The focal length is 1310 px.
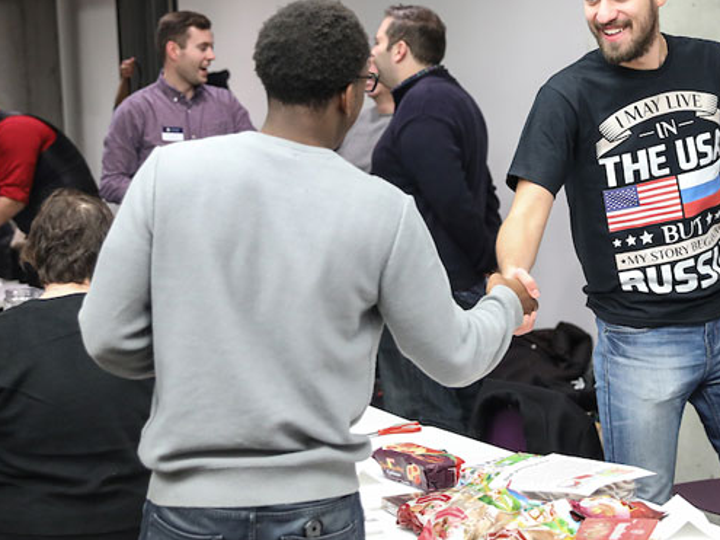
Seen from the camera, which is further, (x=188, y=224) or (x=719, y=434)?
(x=719, y=434)

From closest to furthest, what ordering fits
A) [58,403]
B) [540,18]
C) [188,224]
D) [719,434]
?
[188,224], [58,403], [719,434], [540,18]

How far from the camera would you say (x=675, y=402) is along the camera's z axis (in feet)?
9.23

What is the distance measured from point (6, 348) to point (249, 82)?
6.05 m

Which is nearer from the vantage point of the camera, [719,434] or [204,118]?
[719,434]

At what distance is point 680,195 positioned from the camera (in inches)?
108

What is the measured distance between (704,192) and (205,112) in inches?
126

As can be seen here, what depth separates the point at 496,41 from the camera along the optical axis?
5823 mm

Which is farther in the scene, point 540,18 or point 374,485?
point 540,18

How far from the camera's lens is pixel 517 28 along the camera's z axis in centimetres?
568

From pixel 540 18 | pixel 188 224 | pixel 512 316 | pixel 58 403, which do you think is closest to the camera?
pixel 188 224

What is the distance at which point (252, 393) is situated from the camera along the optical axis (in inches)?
68.0

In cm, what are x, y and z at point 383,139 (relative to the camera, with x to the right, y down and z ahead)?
(8, -45, 450)

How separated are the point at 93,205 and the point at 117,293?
3.03 ft

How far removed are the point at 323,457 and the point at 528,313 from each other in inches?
24.9

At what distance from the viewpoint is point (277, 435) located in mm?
1742

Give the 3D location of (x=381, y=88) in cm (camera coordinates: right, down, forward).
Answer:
(8, -69, 496)

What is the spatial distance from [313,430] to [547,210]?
1.08 metres

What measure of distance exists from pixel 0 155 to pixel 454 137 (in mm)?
2302

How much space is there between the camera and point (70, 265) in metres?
2.58

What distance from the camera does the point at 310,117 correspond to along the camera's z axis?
179 cm

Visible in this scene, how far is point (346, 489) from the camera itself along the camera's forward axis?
182 cm

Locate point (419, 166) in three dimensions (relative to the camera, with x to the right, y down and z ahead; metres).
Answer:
(0.20, -0.34, 4.34)
